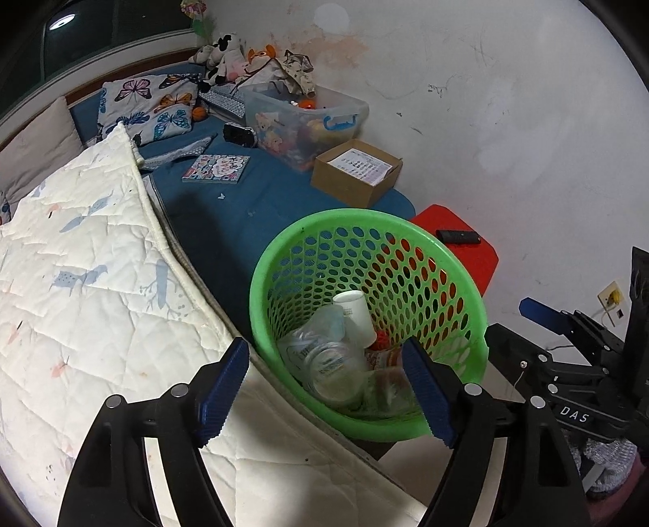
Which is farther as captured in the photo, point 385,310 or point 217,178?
point 217,178

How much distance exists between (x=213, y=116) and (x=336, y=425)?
149.6cm

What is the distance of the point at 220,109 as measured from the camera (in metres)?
0.99

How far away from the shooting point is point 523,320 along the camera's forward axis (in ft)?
2.34

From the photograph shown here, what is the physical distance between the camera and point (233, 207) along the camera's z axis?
2.195 ft

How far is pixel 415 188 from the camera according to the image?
0.82 meters

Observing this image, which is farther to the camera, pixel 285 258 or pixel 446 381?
pixel 285 258

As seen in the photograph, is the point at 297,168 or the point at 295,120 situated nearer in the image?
the point at 295,120

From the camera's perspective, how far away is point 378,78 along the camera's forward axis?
25.89 inches

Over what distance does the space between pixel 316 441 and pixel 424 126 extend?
0.86 m

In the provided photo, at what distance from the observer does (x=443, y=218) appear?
0.66 meters

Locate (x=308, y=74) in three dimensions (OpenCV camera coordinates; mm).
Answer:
(-65, -849, 799)

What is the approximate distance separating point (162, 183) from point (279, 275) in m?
0.73

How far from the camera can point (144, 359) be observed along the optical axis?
0.453 feet

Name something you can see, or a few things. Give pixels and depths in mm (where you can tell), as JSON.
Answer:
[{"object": "clear round lidded container", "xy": [337, 372]}, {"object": "green laundry-style basket", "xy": [467, 300], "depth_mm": 280}]

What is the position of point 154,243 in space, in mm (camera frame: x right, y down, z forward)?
(-159, -30, 195)

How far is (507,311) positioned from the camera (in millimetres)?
751

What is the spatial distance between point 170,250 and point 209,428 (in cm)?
18.8
